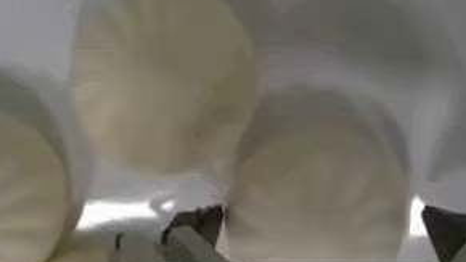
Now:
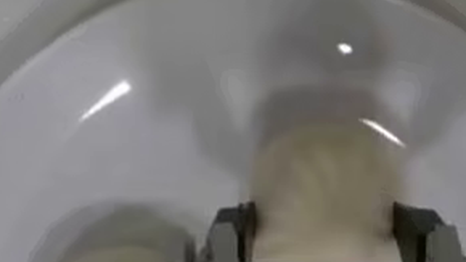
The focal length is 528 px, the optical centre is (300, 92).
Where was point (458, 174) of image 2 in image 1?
[340, 46]
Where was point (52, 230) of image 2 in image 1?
out of view
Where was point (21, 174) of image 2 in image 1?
out of view
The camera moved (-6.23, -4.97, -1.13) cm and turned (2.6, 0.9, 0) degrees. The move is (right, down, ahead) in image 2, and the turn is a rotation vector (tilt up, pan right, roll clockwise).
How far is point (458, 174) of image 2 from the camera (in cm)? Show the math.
In image 1: (340, 46)
Lens distortion: small
With the camera's turn undone = (340, 46) rotated by (-2.6, -0.9, 0) degrees = (332, 70)
Shift in x = 332 − 458 = -126 px
Pixels from centre = 332 − 300 = 32 px
Depth = (focal length × move right − pixels from centre × move ahead) / shift = (528 × (-6.23) − 32 × (-1.13)) / (-126) = (-3289.44 − (-36.16)) / (-126) = -3253.28 / (-126) = 25.8 cm
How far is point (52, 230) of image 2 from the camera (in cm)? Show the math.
In image 1: out of view, so can't triangulate
Estimated depth ≈ 22.5 cm
